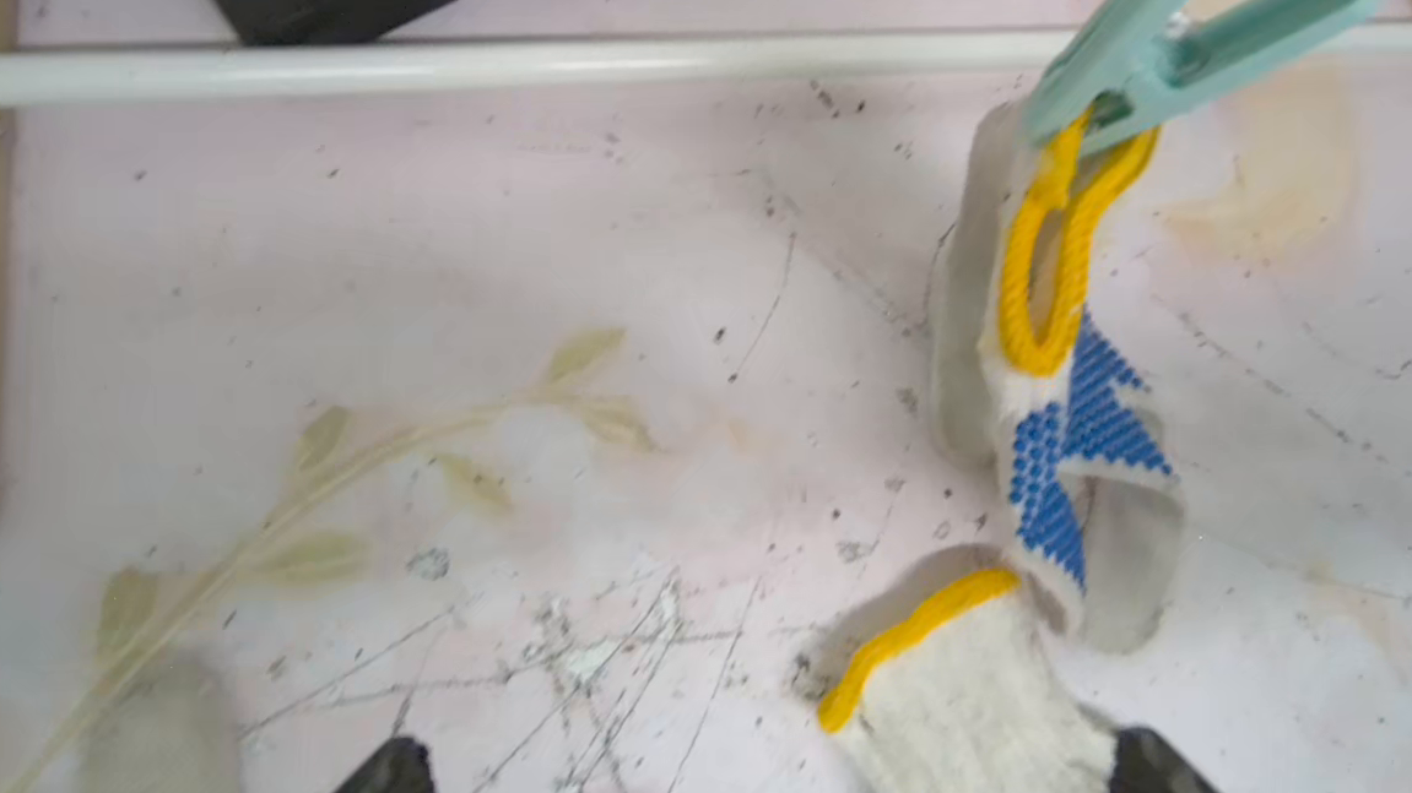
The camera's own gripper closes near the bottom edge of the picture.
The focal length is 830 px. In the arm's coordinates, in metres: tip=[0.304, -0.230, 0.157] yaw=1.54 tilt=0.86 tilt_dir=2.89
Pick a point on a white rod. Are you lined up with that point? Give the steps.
White rod: at (503, 60)
Where the gripper would land if lowered vertically: (640, 704)
Offset right in the image ≈ -0.052 m
Offset up in the image ≈ 0.171 m
Image right, in the arm's axes = (cos(yaw), sin(yaw)) = (cos(1.54), sin(1.54)) = (0.031, 1.000)
Image up, in the arm's axes = (-sin(yaw), cos(yaw)) = (-1.000, 0.031)
Move = offset right × image right + offset up × image up = -0.052 × (0.031, 1.000) + 0.171 × (-1.000, 0.031) = (-0.173, -0.047) m
Target = tip + move = (0.304, -0.230) + (-0.173, -0.047) = (0.131, -0.277) m
Distance to move = √((-0.173)² + (-0.047)²) = 0.179 m
Lined up (within 0.02 m)? 0.179 ≥ 0.02, so no
